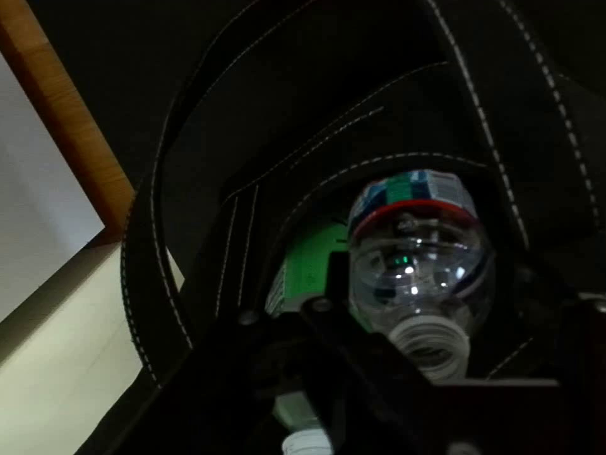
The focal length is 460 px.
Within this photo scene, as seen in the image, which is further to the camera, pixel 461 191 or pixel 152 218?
pixel 152 218

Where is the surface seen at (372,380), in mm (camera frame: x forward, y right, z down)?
(86, 13, 29)

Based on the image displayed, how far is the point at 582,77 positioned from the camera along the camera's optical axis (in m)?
0.39

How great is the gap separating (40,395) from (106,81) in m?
0.47

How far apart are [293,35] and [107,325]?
0.59m

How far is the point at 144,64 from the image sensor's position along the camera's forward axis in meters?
0.45

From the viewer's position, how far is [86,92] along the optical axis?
1.536 feet

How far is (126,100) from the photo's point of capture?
46.7cm

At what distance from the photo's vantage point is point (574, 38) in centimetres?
37.4

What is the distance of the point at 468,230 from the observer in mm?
177

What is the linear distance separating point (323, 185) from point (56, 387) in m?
0.62

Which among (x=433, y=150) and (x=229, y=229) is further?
(x=229, y=229)

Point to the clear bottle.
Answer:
[421,265]

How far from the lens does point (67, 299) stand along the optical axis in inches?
36.73

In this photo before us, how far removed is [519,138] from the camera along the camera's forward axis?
0.536ft

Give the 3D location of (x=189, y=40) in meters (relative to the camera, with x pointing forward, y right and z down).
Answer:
(0.428, -0.101, -0.168)

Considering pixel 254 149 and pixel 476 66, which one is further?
pixel 254 149

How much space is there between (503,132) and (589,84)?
0.30 meters
